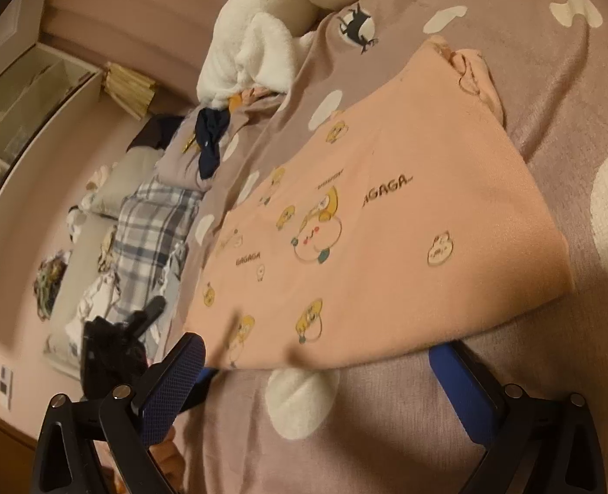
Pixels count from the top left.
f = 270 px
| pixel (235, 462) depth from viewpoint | 5 inches |
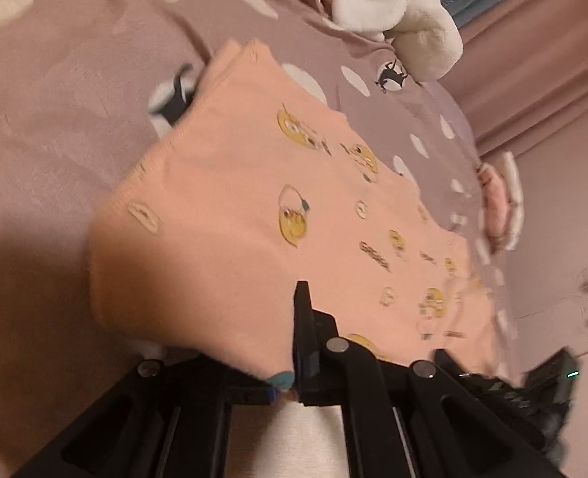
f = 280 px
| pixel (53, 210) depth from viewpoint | 3 inches |
